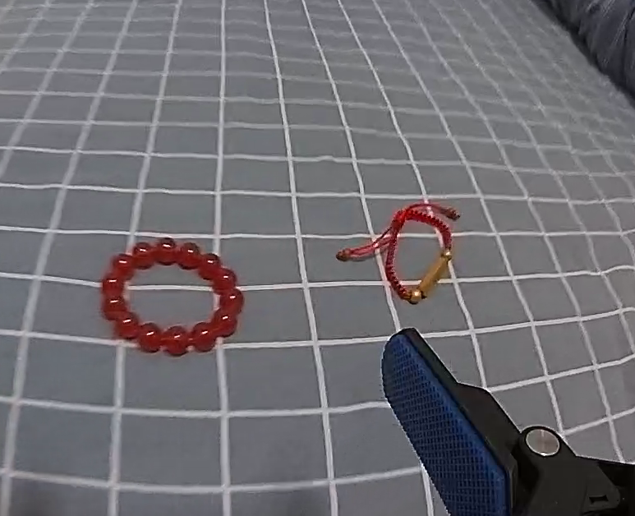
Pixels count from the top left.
Tell me the distance from the camera to the bed located at x=264, y=34.
48.3 cm
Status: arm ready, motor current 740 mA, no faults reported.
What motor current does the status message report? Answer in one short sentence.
The reported motor current is 740 mA.
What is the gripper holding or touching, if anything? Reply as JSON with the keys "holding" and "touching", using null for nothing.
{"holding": null, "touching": null}
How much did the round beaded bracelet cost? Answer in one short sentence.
I can't tell what the bracelet cost from a photo.
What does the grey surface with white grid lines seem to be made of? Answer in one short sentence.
It seems to be made of fabric.
